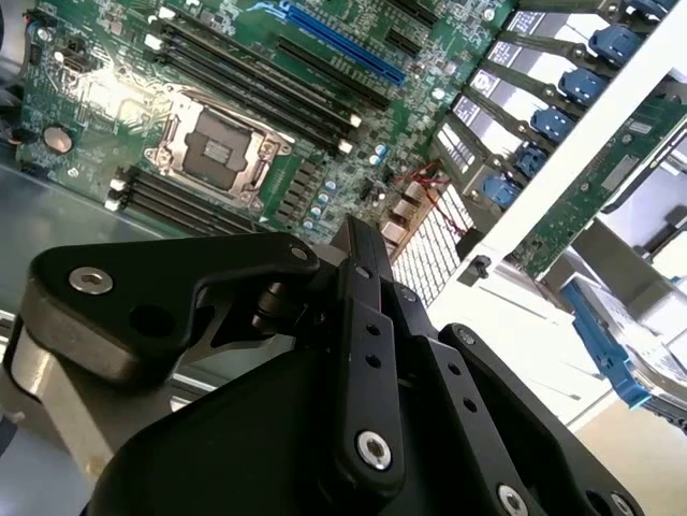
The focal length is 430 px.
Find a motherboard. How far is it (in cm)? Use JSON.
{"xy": [277, 115], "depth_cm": 31.9}
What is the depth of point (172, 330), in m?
0.070
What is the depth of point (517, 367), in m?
0.489
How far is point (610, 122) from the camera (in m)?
0.177
